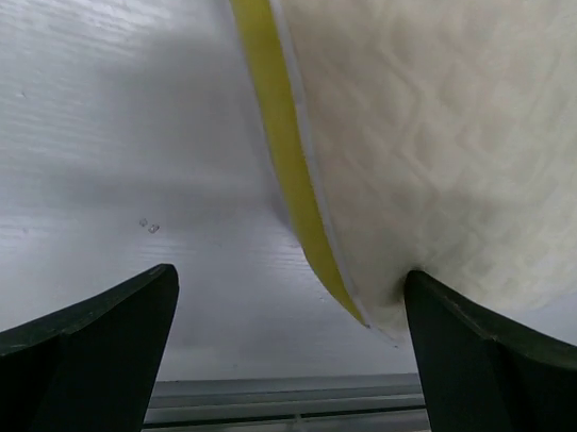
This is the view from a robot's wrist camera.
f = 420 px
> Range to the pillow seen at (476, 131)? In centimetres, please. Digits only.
13.5
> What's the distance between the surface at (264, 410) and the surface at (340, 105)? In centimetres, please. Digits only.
18.0
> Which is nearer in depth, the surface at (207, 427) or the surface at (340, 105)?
surface at (340, 105)
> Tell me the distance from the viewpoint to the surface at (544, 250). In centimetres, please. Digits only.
16.3
